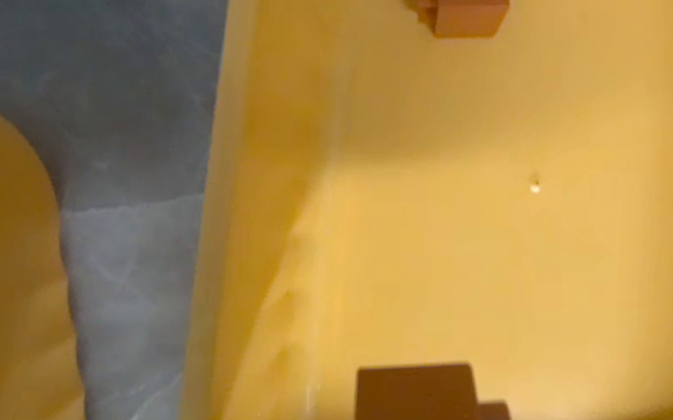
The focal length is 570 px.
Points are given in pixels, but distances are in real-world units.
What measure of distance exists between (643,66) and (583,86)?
0.069 ft

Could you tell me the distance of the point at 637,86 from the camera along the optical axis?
6.52 inches

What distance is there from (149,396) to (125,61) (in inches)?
3.77

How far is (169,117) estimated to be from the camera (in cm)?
18.7

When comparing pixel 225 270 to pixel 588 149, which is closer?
pixel 225 270

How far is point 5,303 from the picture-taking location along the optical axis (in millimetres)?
149

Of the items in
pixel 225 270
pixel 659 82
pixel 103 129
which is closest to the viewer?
pixel 225 270

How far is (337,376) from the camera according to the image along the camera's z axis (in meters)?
0.18

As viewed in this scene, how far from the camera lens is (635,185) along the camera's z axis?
16.8 centimetres

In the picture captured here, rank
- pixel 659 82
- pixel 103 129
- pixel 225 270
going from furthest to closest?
pixel 103 129 → pixel 659 82 → pixel 225 270

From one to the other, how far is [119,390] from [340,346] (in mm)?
67

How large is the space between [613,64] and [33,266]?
173mm

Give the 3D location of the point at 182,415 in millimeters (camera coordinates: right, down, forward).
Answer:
(-28, 36, 123)

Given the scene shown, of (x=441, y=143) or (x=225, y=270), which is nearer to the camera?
(x=225, y=270)

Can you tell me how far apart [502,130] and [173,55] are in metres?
0.10

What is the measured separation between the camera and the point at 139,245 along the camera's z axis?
19.0cm

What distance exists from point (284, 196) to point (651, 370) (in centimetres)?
12.7

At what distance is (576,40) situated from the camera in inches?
6.58

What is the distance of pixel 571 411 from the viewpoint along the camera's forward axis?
176mm

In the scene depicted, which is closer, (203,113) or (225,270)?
(225,270)

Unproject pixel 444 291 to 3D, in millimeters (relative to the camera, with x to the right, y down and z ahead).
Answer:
(35, 24, 178)

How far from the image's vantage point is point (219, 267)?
0.395 ft

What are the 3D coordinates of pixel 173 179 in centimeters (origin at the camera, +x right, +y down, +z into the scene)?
(-4.8, -1.0, 18.8)
